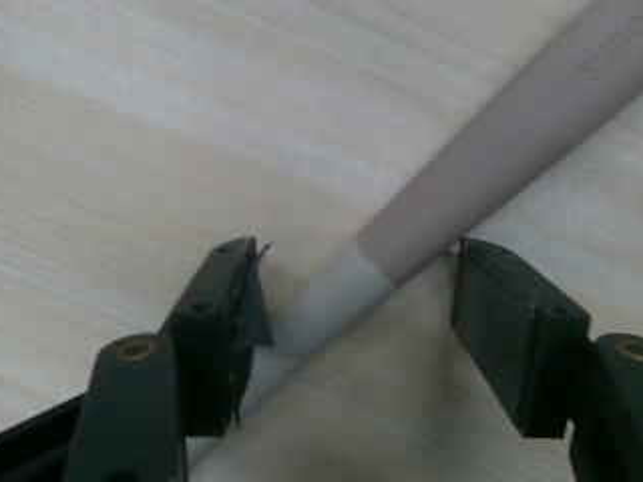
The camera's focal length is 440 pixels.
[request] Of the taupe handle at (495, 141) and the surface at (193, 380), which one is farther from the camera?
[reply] the taupe handle at (495, 141)
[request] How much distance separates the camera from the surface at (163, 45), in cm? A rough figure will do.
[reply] 12 centimeters
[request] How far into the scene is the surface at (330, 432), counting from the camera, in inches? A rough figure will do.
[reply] 5 inches
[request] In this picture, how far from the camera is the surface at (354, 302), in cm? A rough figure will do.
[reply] 11 centimeters
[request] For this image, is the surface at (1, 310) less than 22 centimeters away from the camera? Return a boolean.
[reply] true
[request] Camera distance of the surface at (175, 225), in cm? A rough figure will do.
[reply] 12 centimeters
